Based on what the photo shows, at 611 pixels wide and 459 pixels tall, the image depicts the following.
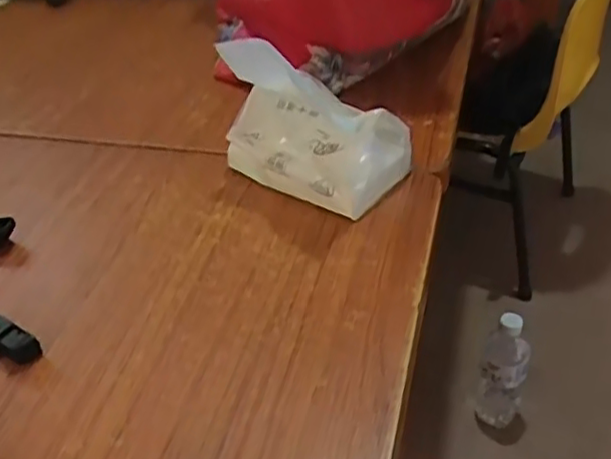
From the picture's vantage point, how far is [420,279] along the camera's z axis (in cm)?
44.4

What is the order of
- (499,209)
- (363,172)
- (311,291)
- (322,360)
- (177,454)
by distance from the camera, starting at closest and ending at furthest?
(177,454) → (322,360) → (311,291) → (363,172) → (499,209)

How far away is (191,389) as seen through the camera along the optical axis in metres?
0.38

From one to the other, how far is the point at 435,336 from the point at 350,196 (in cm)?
86.4

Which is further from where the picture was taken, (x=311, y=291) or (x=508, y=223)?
(x=508, y=223)

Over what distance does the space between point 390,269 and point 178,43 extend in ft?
1.37

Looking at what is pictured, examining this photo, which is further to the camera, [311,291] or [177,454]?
[311,291]

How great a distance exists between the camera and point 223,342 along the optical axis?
0.41m

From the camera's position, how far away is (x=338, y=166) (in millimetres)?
479

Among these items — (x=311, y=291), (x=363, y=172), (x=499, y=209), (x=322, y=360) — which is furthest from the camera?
(x=499, y=209)

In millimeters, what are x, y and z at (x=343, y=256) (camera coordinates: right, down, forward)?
(27, 19, 459)

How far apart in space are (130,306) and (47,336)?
5.7 cm

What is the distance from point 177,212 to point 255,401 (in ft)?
0.64

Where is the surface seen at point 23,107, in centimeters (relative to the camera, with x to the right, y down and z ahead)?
(-29.7, -12.8, 68.6)

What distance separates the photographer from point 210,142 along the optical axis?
0.59 metres

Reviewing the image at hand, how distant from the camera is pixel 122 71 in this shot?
0.69m

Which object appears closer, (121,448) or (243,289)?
(121,448)

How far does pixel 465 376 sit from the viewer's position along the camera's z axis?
4.273 ft

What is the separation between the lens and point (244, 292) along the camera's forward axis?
442mm

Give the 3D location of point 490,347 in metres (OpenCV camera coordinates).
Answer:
(0.276, 0.176, 0.973)

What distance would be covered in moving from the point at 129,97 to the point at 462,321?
84.5cm

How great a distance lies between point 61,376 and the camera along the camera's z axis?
1.312 ft

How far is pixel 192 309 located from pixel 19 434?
12.5 centimetres
